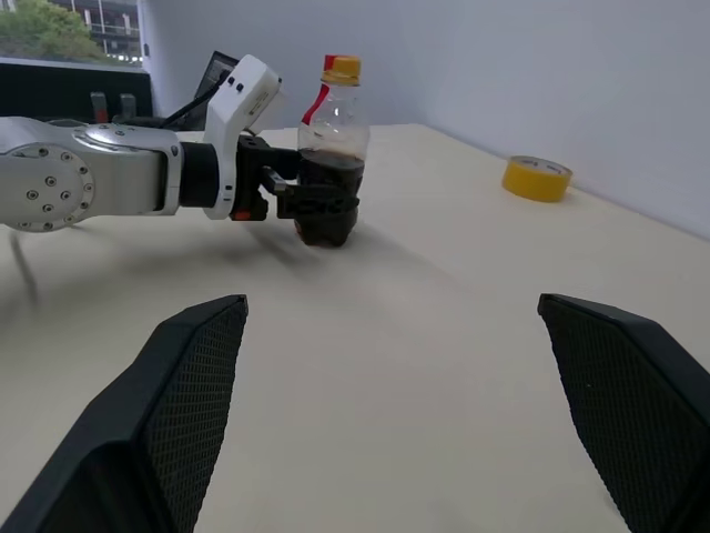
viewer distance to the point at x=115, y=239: 372 mm.
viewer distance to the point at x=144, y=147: 294 mm.
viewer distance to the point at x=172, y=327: 77 mm.
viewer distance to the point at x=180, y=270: 345 mm.
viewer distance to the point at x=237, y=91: 307 mm.
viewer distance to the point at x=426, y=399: 263 mm.
